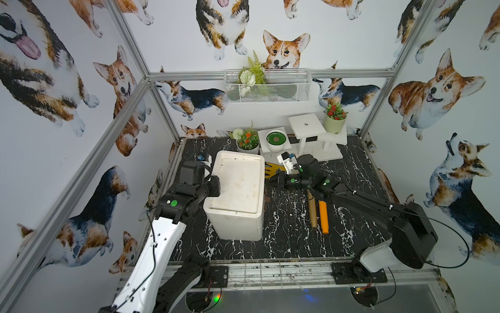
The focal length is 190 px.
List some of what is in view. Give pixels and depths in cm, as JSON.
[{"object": "green pot red flowers", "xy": [335, 117], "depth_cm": 97.2}, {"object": "white pot orange flowers", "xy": [248, 140], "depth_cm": 97.7}]
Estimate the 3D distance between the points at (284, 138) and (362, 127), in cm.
62.4
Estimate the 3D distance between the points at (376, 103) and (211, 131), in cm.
98.4
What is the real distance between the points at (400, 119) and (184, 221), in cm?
103.4
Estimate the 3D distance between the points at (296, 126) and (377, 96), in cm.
50.5
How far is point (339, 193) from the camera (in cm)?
57.3
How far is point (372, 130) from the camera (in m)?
1.188
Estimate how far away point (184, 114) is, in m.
1.139
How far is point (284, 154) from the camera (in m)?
0.763
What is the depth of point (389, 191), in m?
1.043
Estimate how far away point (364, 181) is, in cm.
103.5
